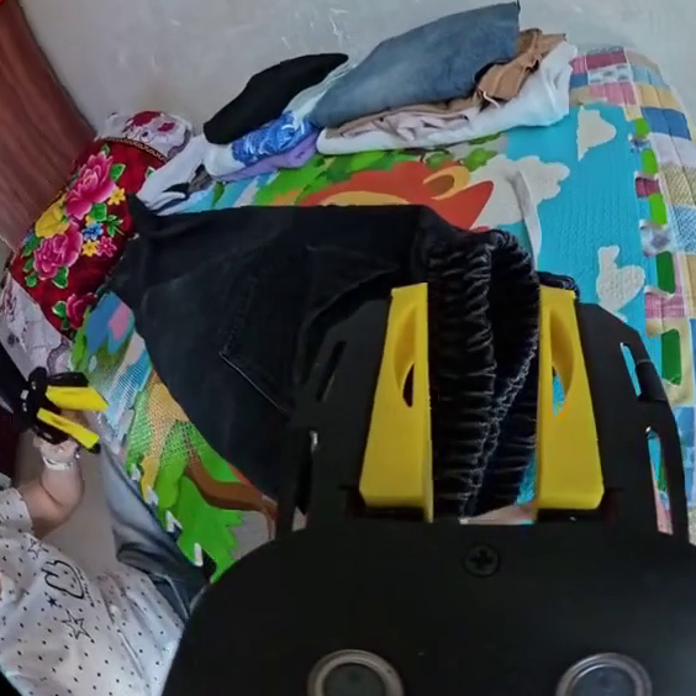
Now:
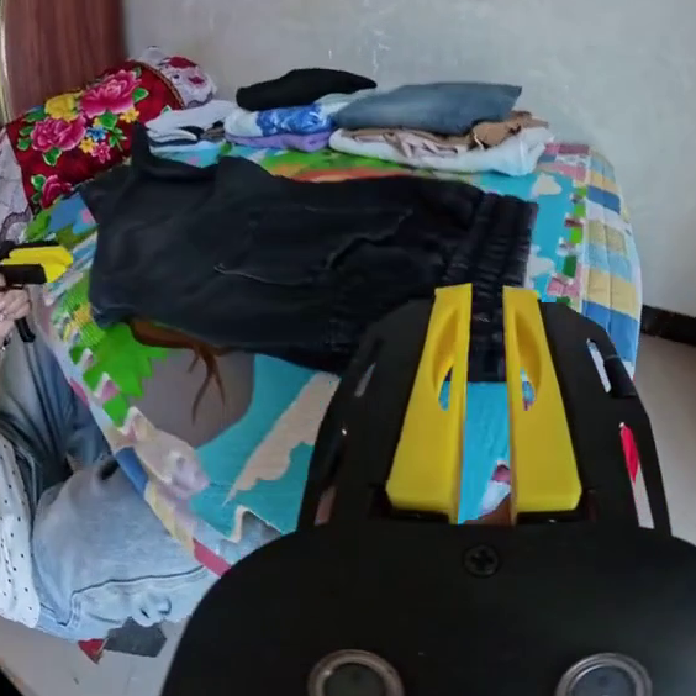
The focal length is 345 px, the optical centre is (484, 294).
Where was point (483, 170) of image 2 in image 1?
[508, 129]
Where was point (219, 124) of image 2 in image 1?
[200, 168]
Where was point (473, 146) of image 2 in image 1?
[485, 105]
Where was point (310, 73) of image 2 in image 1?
[270, 74]
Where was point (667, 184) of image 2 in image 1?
out of view
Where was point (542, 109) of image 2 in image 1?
[551, 18]
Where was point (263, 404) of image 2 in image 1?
hidden
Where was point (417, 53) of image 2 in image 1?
[380, 3]
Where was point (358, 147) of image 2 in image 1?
[351, 144]
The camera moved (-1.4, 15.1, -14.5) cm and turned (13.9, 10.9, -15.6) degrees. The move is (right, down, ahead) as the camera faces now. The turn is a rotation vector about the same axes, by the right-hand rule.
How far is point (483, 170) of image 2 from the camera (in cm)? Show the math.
In image 1: (508, 129)
Lens distortion: too large to triangulate
Estimated depth ≈ 83.1 cm
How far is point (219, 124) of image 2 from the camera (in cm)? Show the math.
In image 1: (200, 168)
Lens distortion: too large to triangulate
Estimated depth ≈ 98.5 cm
